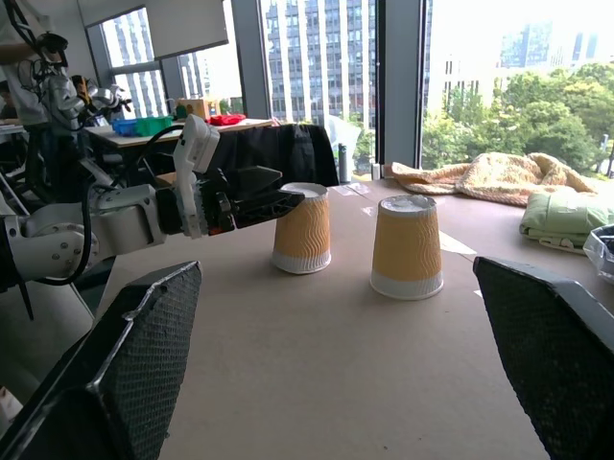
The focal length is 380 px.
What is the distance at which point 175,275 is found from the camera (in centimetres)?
8.6

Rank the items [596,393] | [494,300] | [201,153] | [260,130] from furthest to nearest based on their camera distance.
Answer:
1. [260,130]
2. [201,153]
3. [494,300]
4. [596,393]

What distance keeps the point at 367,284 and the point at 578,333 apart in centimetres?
33.1

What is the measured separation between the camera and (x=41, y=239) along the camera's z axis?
1.023 ft

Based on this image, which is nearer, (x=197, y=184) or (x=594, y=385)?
(x=594, y=385)

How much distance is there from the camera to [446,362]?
28.1 cm

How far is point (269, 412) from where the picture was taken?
0.25m

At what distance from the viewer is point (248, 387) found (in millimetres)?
273

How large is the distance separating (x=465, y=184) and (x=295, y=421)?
0.53m

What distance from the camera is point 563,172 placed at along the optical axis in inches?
22.55

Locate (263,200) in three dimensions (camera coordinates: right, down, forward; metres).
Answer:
(-0.037, -0.029, 0.377)

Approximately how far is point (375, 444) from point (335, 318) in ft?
0.42

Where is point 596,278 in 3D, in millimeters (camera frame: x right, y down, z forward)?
(290, 47, 366)

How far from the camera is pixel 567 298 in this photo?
6.9cm

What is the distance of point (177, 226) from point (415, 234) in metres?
0.22

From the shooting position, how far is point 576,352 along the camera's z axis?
65 millimetres

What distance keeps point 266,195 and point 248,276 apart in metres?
0.10

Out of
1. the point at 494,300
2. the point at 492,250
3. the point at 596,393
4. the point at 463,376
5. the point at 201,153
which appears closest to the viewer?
the point at 596,393

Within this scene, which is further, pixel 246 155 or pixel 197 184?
pixel 246 155

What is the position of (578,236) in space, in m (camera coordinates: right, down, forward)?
(0.315, 0.007, 0.423)

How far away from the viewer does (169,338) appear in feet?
0.26

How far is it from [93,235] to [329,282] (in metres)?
0.23
